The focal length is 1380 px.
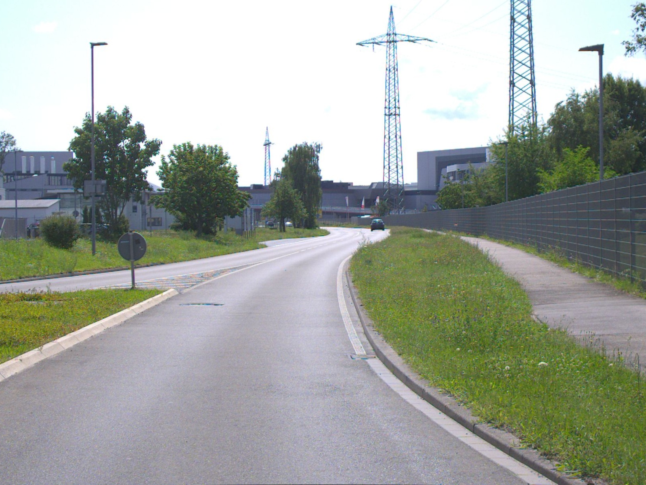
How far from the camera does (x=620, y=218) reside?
28.3m

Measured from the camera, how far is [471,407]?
35.2 ft

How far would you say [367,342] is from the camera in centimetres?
1747

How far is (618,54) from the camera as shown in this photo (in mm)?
30803

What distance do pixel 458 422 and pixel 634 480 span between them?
3266 mm

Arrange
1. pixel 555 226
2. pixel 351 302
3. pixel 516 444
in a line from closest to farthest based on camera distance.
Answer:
pixel 516 444, pixel 351 302, pixel 555 226

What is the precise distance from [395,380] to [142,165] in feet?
178

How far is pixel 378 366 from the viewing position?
584 inches

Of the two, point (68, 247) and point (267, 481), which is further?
point (68, 247)

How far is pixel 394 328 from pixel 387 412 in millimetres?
6626

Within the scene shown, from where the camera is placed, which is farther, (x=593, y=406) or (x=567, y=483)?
(x=593, y=406)

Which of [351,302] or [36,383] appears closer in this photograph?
[36,383]

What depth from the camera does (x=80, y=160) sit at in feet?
219

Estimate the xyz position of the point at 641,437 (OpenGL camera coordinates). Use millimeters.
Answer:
(2014, -1224, -8772)

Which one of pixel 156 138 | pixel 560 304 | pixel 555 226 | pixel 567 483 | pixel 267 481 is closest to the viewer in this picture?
pixel 567 483

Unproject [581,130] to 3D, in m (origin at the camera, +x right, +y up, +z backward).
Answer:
(14.83, 6.39, -79.47)

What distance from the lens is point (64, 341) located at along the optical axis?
1633 centimetres

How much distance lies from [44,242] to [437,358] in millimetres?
33709

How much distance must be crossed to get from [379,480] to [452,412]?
2701 mm

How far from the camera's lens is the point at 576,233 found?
38378 mm

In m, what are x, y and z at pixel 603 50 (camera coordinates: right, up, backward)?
(6.22, 4.24, -30.74)

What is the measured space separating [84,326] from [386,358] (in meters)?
4.94

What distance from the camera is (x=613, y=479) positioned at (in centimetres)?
757
